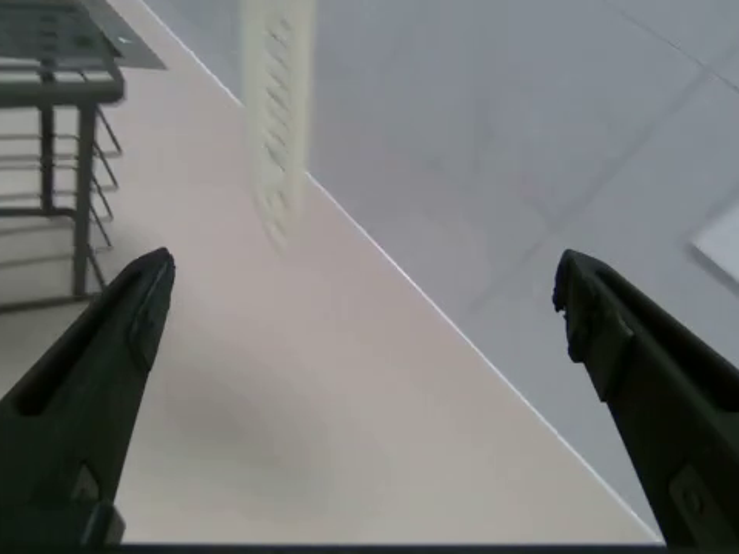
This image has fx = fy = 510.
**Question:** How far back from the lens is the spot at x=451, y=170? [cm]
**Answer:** Close to 64.6 cm.

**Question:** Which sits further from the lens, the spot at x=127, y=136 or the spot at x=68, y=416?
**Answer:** The spot at x=127, y=136.

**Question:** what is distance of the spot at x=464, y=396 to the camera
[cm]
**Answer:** It's 57.0 cm away.

